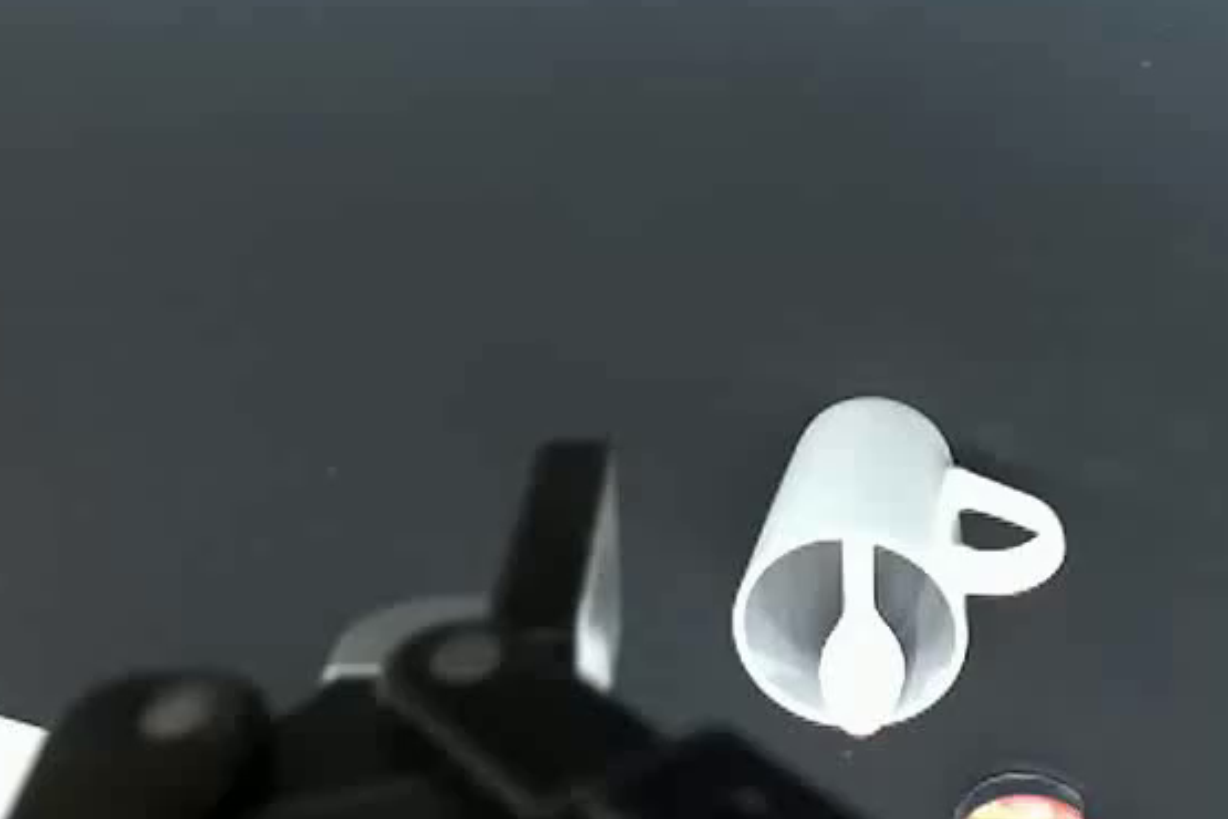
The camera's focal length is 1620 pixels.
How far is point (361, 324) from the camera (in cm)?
72.4
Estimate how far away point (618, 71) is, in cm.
66.0
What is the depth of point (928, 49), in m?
0.637
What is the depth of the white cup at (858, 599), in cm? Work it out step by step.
True size ≈ 11.9 cm
Endpoints: (781, 706), (953, 468)
Size in pixels = √((953 − 781)² + (706 − 468)²) = 294 px
Depth = focal length × true size / size in pixels = 1620 × 11.9 / 294 = 65.6 cm
